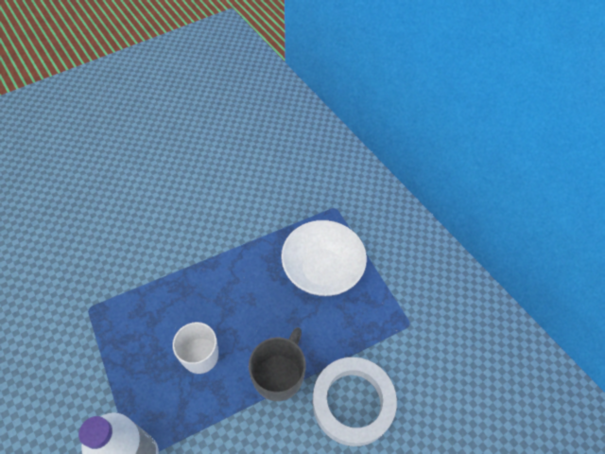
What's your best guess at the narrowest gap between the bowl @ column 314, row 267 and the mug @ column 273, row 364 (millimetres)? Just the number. 58
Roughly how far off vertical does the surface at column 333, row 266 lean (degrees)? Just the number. 90
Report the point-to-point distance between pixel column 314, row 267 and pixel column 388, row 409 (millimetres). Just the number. 241
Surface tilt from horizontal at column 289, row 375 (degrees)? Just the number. 0
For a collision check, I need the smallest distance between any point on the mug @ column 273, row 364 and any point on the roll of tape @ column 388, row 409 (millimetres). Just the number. 18
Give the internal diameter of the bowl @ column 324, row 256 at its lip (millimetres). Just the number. 126
